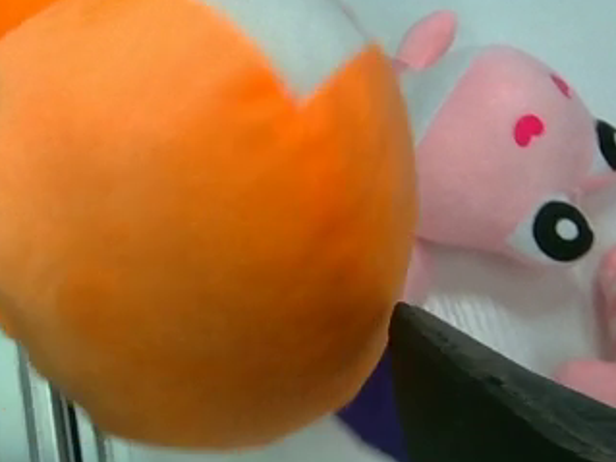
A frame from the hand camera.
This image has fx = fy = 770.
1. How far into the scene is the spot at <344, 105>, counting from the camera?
about 0.138 m
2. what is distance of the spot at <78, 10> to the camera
about 0.138 m
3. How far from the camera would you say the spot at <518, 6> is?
about 0.470 m
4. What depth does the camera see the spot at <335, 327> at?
about 0.149 m
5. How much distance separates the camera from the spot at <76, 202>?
about 0.132 m
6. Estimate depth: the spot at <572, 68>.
about 0.452 m
